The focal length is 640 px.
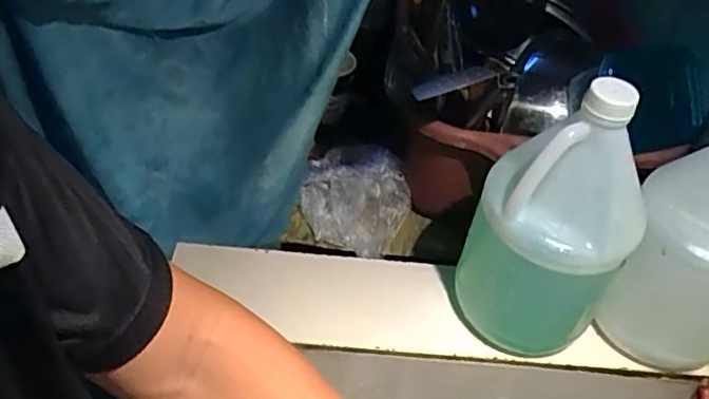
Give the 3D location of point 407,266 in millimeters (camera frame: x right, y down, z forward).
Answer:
(63, 80, 758)

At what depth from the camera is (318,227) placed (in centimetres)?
87.2

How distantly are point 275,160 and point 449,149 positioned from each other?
21.1 cm

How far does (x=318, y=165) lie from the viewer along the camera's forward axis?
0.88 metres

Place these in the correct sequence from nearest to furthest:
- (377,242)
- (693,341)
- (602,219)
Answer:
1. (602,219)
2. (693,341)
3. (377,242)

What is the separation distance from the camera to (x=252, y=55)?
0.75 metres

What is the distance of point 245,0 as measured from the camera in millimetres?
731

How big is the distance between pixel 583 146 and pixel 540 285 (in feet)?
0.48

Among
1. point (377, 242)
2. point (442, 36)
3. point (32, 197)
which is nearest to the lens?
point (32, 197)

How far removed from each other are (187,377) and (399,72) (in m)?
0.44

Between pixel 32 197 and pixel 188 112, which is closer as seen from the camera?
pixel 32 197

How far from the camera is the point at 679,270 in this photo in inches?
23.56

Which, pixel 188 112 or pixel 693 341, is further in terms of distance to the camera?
pixel 188 112

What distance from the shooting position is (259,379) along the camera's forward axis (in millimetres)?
355

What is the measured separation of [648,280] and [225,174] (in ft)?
1.60

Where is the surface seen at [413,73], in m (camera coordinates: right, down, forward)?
(0.066, -0.142, 0.721)

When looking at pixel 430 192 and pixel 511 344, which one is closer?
pixel 511 344

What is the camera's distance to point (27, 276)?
0.28 meters

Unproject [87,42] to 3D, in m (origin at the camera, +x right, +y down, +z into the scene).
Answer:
(-0.294, -0.172, 0.702)

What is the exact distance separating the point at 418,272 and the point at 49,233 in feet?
1.69

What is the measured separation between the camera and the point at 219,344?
350 millimetres

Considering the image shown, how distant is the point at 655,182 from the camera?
0.62m

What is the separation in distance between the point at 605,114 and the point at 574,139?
32 mm
